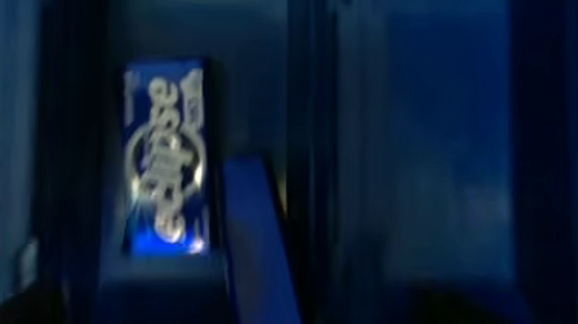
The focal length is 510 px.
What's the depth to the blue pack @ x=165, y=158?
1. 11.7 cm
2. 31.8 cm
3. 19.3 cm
3
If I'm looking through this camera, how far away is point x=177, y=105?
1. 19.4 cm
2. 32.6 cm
1
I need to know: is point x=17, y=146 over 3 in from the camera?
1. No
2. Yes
2
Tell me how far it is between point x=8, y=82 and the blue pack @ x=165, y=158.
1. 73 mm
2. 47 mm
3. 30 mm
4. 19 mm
1
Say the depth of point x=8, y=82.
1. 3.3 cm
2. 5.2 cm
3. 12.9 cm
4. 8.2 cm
3
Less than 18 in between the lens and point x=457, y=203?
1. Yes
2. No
1
